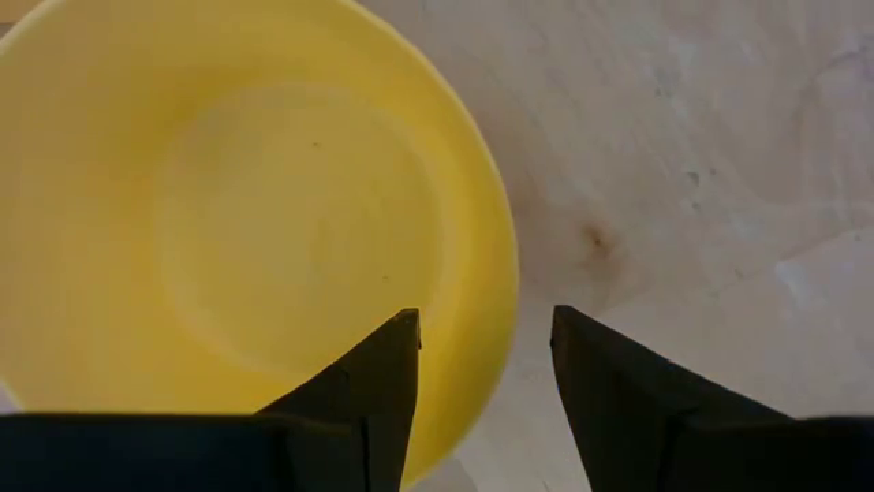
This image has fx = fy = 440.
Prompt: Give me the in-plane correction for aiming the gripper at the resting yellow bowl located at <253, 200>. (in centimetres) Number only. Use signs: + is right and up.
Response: -6.6, 2.3

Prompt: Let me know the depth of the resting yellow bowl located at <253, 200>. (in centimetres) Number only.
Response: 13.2

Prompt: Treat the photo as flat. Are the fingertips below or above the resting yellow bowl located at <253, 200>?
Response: below

